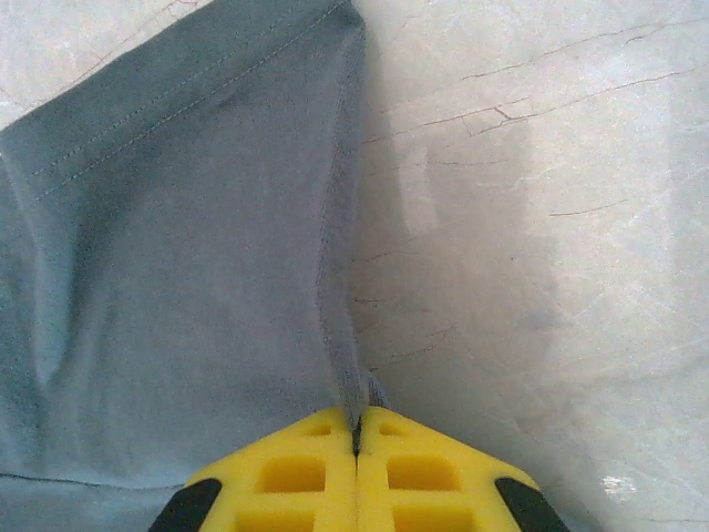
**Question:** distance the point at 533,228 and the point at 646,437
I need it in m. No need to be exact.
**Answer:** Best guess: 0.07 metres.

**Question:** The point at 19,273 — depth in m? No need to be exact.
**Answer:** It's 0.17 metres away.

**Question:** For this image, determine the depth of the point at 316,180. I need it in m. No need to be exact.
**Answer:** Around 0.13 metres.

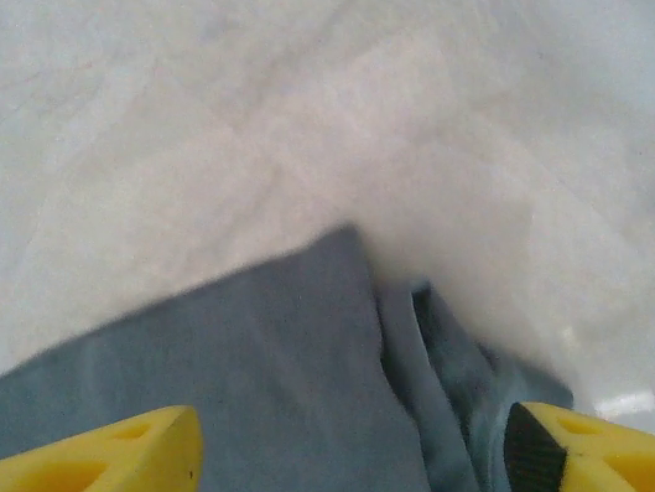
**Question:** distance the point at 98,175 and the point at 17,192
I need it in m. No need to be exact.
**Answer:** Best guess: 0.04 metres.

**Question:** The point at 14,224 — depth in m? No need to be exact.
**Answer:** It's 0.21 metres away.

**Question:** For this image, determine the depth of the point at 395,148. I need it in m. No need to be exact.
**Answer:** Around 0.17 metres.

